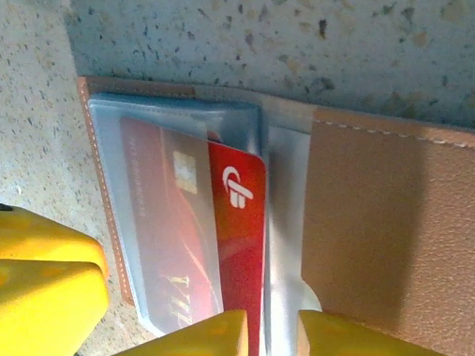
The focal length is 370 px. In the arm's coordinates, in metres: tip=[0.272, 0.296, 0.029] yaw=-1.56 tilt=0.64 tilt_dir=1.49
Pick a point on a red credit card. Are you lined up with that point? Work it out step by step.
Red credit card: at (242, 235)
Going straight down, the gripper lands at: (298, 301)
Error right in the image ≈ -0.012 m
Error up in the image ≈ 0.021 m
Image right, in the arm's axes = (cos(yaw), sin(yaw)) = (cos(-1.56), sin(-1.56)) = (0.011, -1.000)
Image up, in the arm's axes = (-sin(yaw), cos(yaw)) = (1.000, 0.011)
Move = error right × image right + error up × image up = -0.012 × (0.011, -1.000) + 0.021 × (1.000, 0.011) = (0.021, 0.012) m
New position = tip + move = (0.272, 0.296) + (0.021, 0.012) = (0.293, 0.308) m
Length of the move = √(0.021² + 0.012²) = 0.024 m
Lined up (within 0.02 m)? 0.024 ≥ 0.02, so no
